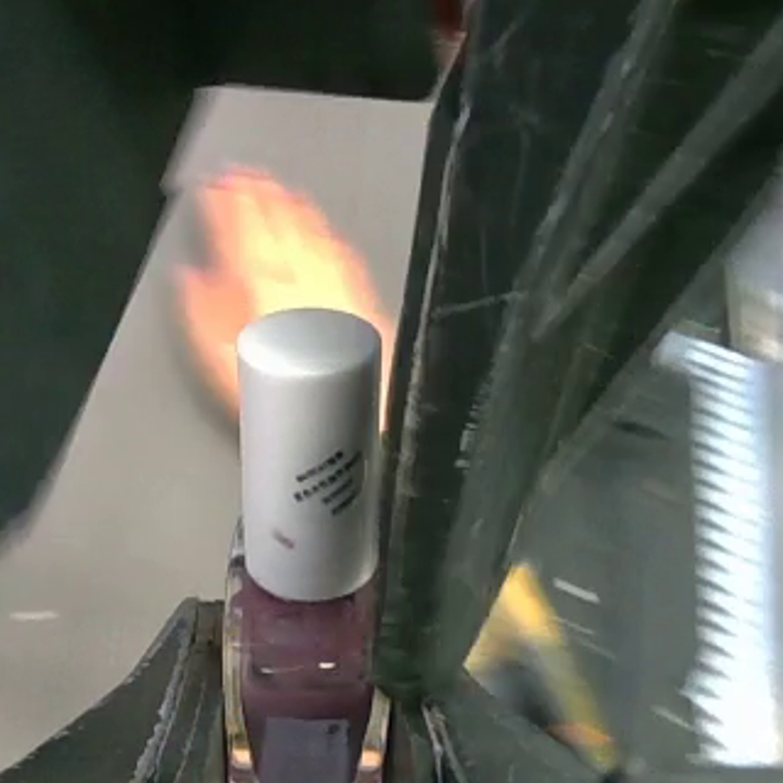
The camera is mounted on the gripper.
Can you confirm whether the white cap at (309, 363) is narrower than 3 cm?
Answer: yes
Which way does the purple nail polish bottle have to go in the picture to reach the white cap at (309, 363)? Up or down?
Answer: up
